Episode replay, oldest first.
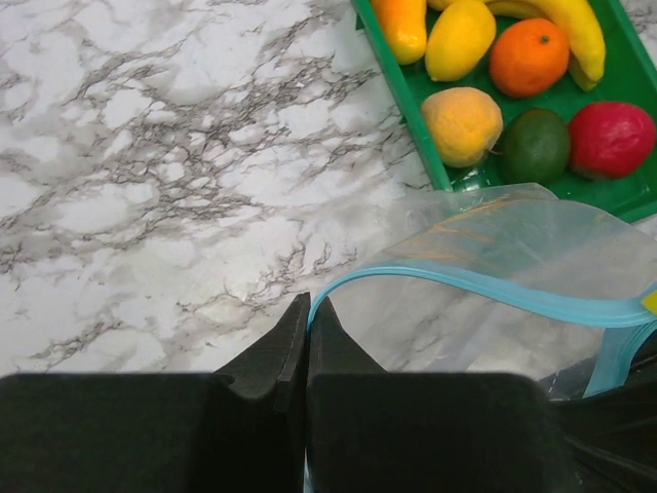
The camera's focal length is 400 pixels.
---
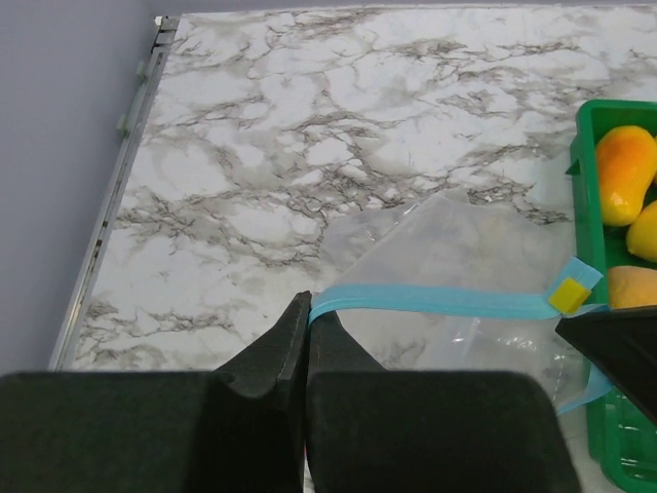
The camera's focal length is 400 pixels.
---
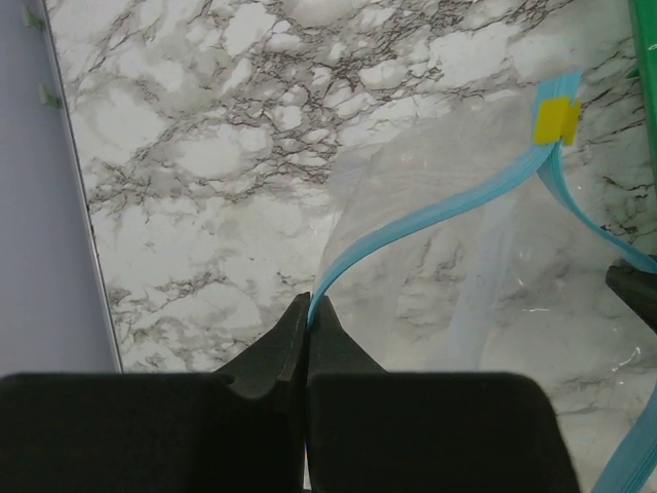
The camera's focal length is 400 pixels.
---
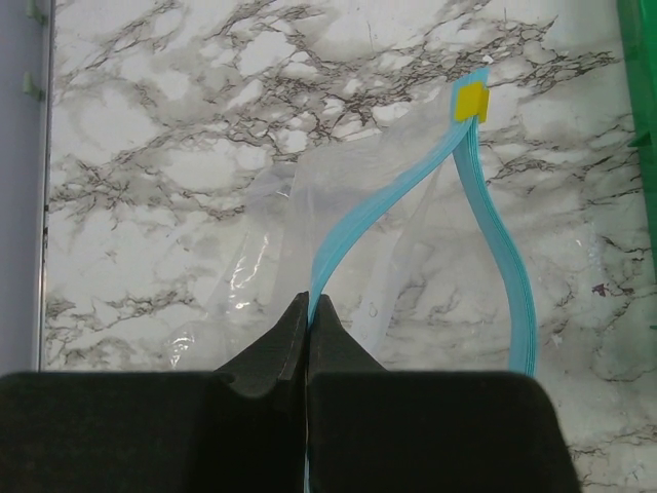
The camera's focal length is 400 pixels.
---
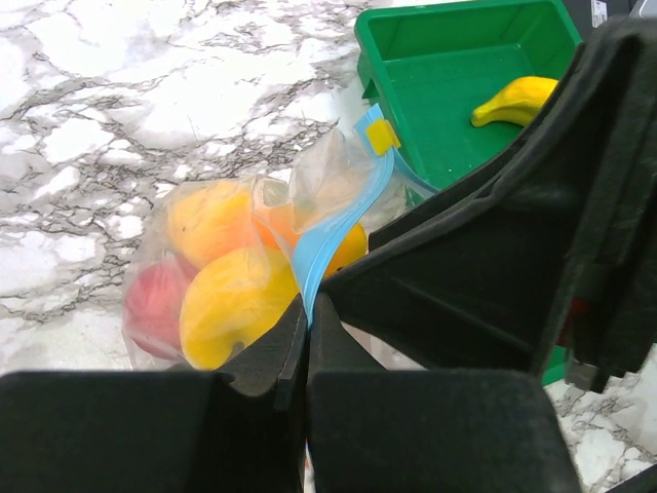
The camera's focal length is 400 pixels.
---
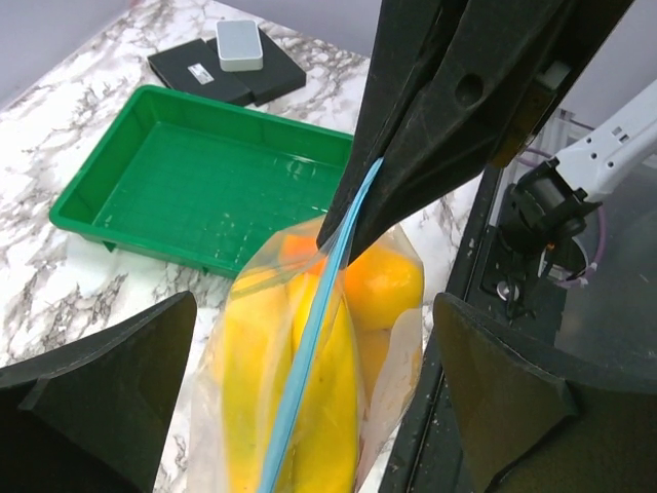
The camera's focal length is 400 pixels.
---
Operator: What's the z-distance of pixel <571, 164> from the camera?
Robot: around 0.442m
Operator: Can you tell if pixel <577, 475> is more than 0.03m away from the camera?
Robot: yep
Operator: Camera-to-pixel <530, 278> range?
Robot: around 0.555m
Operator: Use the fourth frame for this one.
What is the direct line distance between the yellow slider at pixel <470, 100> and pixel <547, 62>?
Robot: around 0.219m
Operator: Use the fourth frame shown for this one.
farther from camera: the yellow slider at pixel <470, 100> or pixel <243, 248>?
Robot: pixel <243, 248>
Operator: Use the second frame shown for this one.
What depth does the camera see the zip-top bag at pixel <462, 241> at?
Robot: around 0.452m
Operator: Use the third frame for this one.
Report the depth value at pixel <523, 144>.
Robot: around 0.296m
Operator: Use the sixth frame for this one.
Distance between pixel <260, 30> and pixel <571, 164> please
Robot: around 0.569m
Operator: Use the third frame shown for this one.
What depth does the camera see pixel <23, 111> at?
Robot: around 0.495m
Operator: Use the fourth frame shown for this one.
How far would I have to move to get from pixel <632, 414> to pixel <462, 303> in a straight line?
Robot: around 0.131m
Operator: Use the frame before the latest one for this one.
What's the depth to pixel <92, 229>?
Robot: around 0.345m
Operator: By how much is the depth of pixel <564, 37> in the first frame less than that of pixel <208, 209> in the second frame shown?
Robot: 0.110m
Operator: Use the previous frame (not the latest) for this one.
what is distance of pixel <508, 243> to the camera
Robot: around 0.109m
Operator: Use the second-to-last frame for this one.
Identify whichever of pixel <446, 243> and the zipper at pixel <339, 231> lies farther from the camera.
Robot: the zipper at pixel <339, 231>
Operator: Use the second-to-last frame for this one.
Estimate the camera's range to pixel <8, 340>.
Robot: around 0.311m
